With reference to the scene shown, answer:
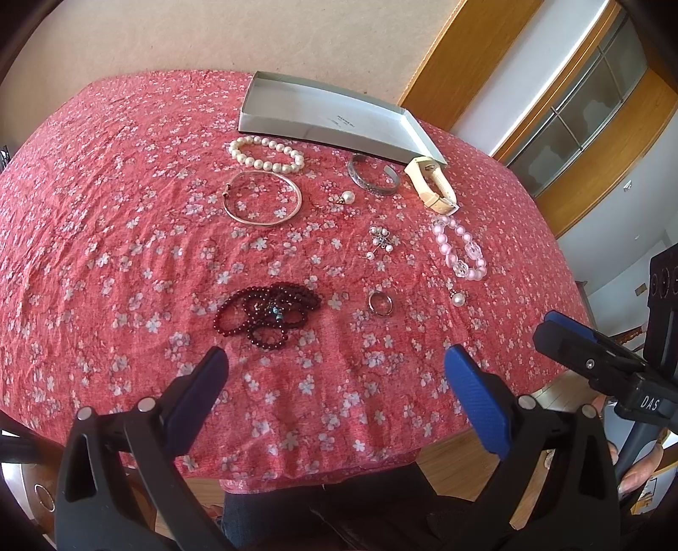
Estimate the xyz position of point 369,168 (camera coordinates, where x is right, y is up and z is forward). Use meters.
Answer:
(0.042, 0.137, 0.305)

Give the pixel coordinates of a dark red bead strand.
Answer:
[266, 311]

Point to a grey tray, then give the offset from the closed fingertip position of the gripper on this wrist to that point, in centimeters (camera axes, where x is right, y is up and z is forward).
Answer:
(331, 118), offset (-0.7, 27.6, 21.5)

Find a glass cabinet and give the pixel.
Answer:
(593, 106)

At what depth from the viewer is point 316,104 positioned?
0.36 meters

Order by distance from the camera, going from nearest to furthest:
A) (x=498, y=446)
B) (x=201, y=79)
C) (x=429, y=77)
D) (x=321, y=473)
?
(x=498, y=446) → (x=321, y=473) → (x=201, y=79) → (x=429, y=77)

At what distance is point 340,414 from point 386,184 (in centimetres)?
25.7

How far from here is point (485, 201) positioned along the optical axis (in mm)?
400

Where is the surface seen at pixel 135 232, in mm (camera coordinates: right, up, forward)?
(-160, 36, 161)

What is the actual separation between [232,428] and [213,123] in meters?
0.32

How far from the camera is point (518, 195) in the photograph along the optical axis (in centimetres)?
52.8

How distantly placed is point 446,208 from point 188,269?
0.29 meters

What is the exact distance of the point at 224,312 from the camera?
0.16m

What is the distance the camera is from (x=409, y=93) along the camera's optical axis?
1.492 ft

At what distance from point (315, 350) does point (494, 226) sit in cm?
35.8

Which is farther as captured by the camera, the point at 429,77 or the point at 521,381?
the point at 429,77

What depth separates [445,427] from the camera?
0.17m

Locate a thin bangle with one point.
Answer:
(263,196)

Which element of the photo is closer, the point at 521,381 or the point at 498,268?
the point at 521,381

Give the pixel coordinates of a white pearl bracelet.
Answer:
[266, 153]

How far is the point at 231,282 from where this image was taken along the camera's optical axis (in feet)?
0.57

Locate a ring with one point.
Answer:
(380,303)

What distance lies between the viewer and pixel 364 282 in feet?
0.70
